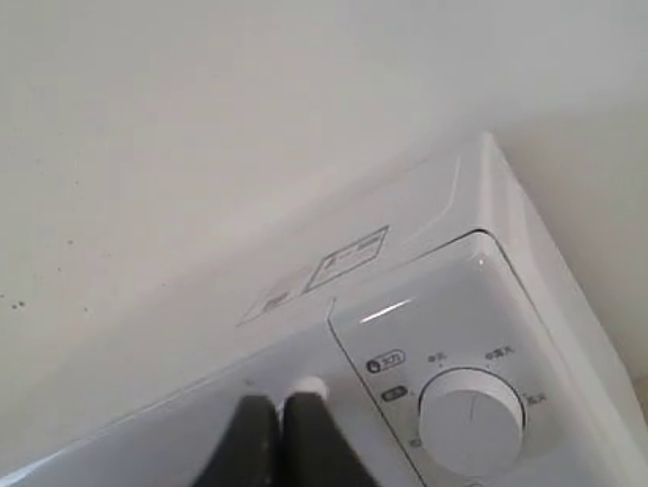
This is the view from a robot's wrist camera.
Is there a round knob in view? Yes, there is.
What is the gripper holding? Nothing that can be seen.
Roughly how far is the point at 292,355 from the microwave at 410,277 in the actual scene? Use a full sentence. Taking depth into account, the point at 292,355 and the microwave at 410,277 are 2.7 in apart.
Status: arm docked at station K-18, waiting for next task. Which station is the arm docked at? The arm is docked at station K-18.
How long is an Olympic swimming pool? An Olympic swimming pool is 50 metres long.
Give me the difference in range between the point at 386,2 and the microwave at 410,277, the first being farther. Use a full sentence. The range offset of the point at 386,2 beyond the microwave at 410,277 is 10.6 in.
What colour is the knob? White
